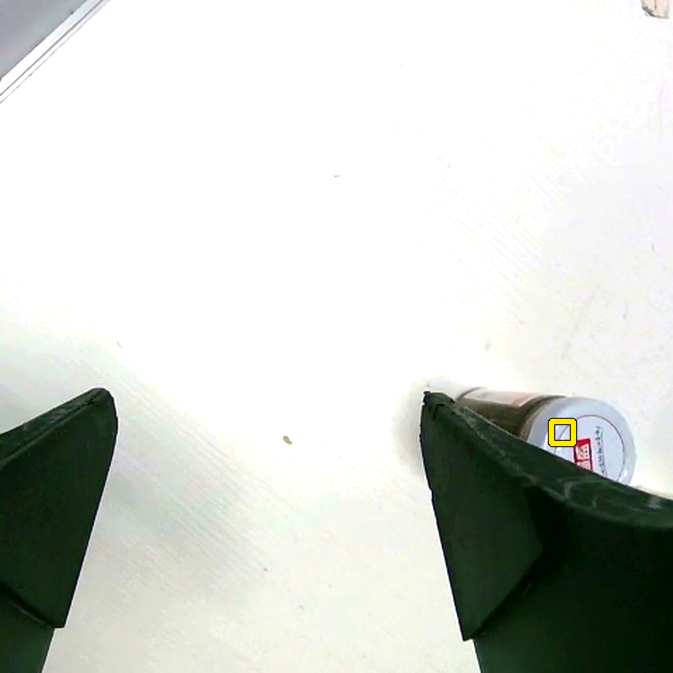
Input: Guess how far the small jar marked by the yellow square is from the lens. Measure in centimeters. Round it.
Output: 28 cm
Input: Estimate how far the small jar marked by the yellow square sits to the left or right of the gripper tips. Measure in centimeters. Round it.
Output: right 15 cm
